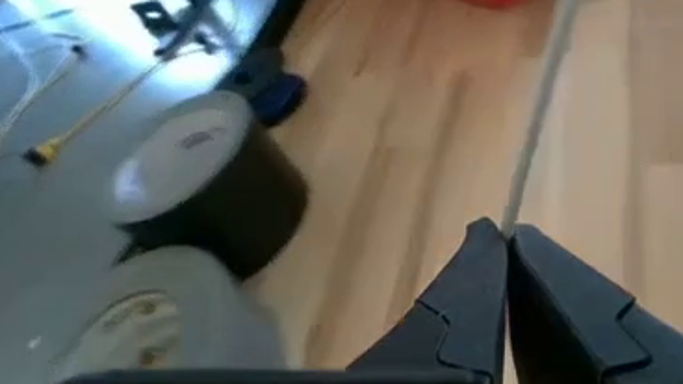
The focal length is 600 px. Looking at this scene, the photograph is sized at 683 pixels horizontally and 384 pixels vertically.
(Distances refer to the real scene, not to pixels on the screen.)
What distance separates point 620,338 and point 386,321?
0.861ft

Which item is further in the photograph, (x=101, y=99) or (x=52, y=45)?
(x=52, y=45)

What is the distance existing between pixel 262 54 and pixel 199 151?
0.162 meters

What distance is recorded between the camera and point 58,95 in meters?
3.105

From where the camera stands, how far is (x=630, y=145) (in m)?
0.312

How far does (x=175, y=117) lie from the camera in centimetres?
41.8

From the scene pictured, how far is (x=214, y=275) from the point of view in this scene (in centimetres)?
32.8

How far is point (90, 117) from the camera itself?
9.037ft

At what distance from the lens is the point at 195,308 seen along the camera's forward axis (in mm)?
319

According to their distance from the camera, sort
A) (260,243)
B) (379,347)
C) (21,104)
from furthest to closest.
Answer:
(21,104)
(260,243)
(379,347)

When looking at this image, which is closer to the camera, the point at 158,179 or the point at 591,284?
the point at 591,284

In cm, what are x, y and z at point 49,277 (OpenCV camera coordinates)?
(-89.7, 26.2, 205.2)

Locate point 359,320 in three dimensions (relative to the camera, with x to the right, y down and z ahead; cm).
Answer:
(1.1, 6.8, 32.9)

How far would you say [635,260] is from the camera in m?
0.270

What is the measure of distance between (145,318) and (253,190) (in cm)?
9.1

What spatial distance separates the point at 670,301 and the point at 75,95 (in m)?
3.128

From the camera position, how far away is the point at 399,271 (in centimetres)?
33.6
